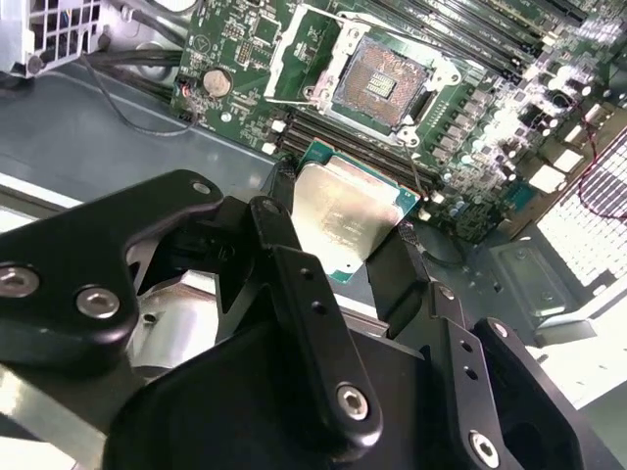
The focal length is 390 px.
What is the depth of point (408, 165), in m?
0.327
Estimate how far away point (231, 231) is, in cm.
10.5
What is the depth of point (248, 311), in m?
0.093
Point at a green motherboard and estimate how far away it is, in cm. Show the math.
Location: (456, 88)
Opposite edges: (200, 121), (568, 121)
Size in pixels = 568 - 200 = 368 px
Actual size: about 29.1 cm
Distance from the camera = focal length * actual size / size in pixels = 390 * 29.1 / 368 = 30.8 cm
